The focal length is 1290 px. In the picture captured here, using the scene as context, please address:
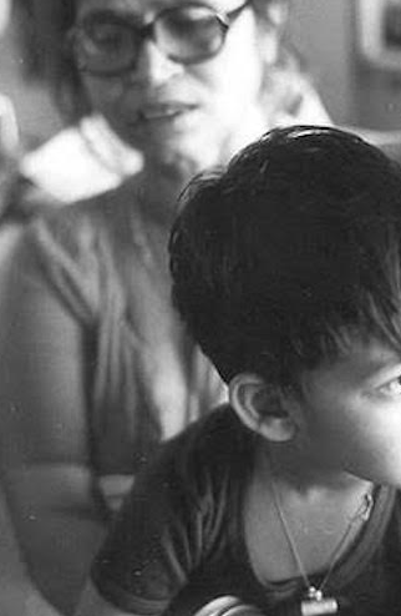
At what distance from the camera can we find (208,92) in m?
0.66

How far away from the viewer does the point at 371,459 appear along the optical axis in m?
0.62

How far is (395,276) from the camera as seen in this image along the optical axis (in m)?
0.57

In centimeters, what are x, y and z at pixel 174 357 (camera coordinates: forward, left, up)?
(70, 1, -3)

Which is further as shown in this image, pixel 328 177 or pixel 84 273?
pixel 84 273

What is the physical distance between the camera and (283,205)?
580 mm

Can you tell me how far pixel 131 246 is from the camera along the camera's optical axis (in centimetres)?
72

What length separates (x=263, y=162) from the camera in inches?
23.4

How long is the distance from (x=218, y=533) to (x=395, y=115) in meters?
0.25

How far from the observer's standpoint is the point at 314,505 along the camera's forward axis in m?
0.66

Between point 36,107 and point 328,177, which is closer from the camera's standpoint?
point 328,177

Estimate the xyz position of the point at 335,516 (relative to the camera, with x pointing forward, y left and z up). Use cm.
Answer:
(66, -7, -11)

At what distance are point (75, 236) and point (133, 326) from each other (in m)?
0.07

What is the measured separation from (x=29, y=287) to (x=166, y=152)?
0.12 metres

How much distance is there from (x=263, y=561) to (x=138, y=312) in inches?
6.0

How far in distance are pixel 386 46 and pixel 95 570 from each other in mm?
349

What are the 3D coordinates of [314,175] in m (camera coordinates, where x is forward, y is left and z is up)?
(0.58, -0.05, 0.06)

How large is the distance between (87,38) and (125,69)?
0.10ft

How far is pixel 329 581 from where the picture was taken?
2.17 feet

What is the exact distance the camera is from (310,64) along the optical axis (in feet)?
2.40

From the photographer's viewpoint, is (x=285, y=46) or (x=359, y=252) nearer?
(x=359, y=252)
